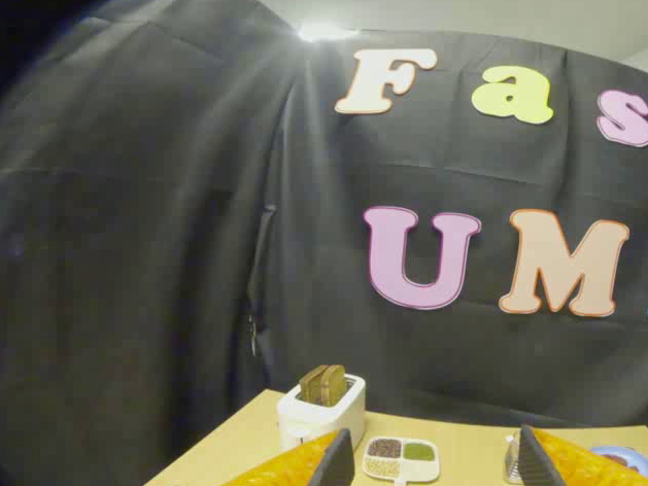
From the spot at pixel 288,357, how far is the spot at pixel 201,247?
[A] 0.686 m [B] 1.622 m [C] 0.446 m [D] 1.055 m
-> [C]
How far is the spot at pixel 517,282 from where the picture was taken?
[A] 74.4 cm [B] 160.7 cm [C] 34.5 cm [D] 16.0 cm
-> [A]
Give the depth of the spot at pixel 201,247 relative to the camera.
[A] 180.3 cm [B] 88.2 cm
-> [B]
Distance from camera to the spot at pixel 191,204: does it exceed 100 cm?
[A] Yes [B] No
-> [B]
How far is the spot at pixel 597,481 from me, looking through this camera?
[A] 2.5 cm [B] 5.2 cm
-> [B]
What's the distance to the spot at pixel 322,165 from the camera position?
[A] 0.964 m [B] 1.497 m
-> [A]
